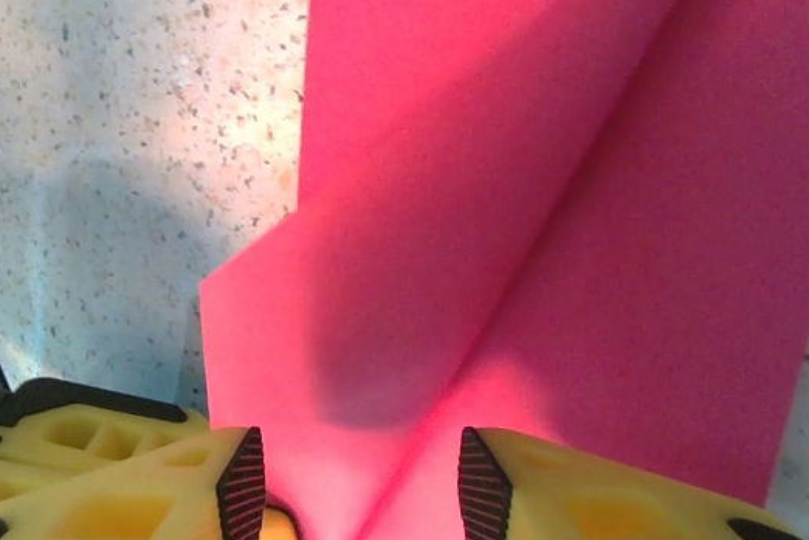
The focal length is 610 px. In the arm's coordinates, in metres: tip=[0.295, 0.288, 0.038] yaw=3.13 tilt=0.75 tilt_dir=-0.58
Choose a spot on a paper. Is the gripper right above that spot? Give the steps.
Paper: pixel (552, 239)
Spot straight below the gripper: (452, 403)
Offset right in the picture ≈ 0.018 m
Offset up in the picture ≈ 0.032 m
Picture right, in the arm's axes = (cos(yaw), sin(yaw)) = (cos(3.13), sin(3.13)) = (-1.000, 0.012)
Picture up, in the arm's axes = (-sin(yaw), cos(yaw)) = (-0.012, -1.000)
Move = offset right * picture right + offset up * picture up = 0.018 * (-1.000, 0.012) + 0.032 * (-0.012, -1.000) = (-0.018, -0.032) m
Target = tip + move = (0.295, 0.288) + (-0.018, -0.032) = (0.277, 0.256) m
Distance to move = sqrt((-0.018)^2 + (-0.032)^2) = 0.037 m
Lined up (within 0.02 m)? 0.037 >= 0.02, so no
